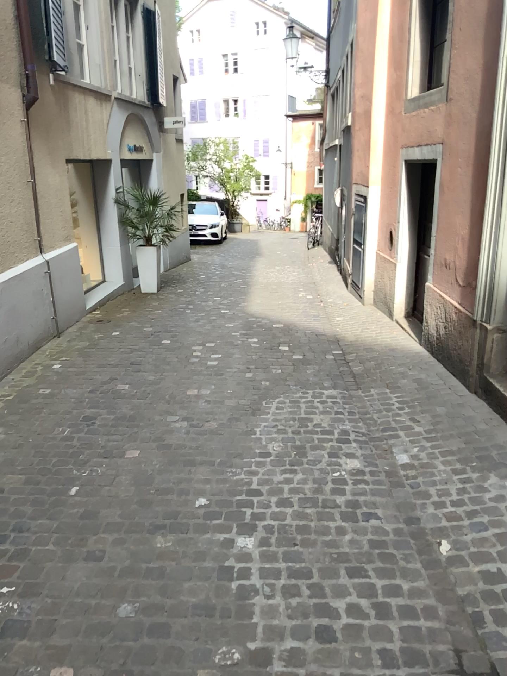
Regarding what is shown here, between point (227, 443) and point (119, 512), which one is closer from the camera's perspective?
point (119, 512)

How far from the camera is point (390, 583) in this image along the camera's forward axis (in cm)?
221

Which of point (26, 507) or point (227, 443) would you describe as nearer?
point (26, 507)

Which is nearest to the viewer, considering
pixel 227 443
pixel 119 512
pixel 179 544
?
pixel 179 544

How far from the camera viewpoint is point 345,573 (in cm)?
227

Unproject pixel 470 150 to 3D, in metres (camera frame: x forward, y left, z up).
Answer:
(3.84, -1.49, 1.23)

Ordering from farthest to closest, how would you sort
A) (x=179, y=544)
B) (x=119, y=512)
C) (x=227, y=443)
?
(x=227, y=443)
(x=119, y=512)
(x=179, y=544)

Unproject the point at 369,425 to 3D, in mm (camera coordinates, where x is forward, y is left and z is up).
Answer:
(3650, -764, -616)

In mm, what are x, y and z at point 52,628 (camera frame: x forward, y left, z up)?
(1990, 709, -1058)

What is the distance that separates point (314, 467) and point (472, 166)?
91.5 inches

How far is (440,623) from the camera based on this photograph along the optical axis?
201 cm

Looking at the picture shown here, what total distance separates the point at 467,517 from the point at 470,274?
73.8 inches

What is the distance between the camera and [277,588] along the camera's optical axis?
86.3 inches

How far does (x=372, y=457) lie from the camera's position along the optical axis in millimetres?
3229

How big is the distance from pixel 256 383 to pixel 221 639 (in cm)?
261

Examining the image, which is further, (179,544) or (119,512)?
(119,512)

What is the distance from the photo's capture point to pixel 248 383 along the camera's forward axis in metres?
4.47

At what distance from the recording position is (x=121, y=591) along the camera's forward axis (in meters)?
2.17

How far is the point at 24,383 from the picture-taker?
4.39 m

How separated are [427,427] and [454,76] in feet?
7.94

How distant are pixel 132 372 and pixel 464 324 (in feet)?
8.65

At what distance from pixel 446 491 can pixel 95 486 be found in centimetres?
180

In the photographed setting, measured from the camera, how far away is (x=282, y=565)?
2.32 meters
